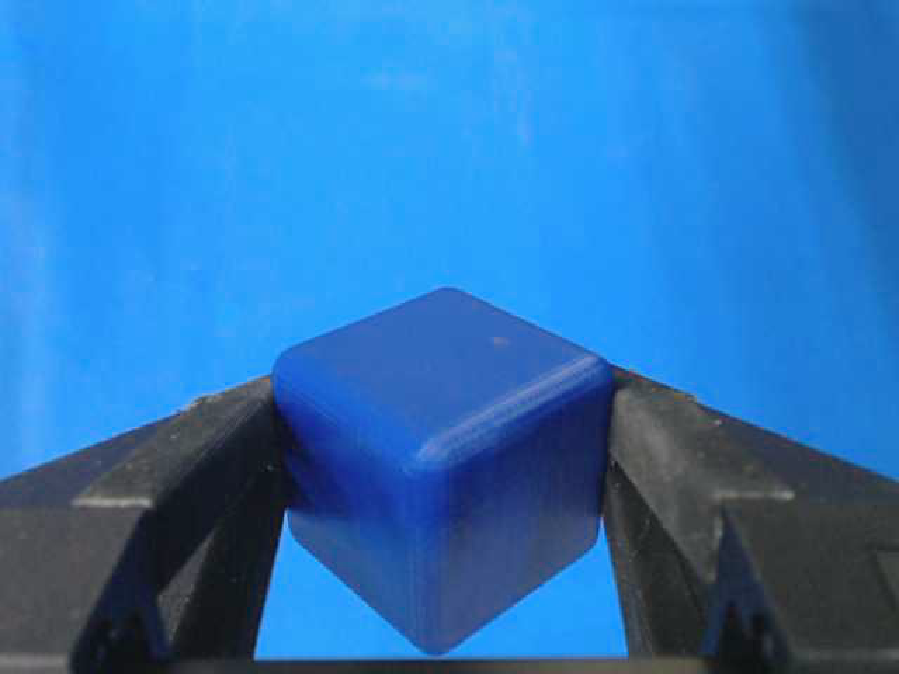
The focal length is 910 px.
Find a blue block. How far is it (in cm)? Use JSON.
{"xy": [447, 421], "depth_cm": 12.1}
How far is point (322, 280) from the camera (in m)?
0.417
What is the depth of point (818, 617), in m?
0.078
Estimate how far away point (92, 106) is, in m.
0.431
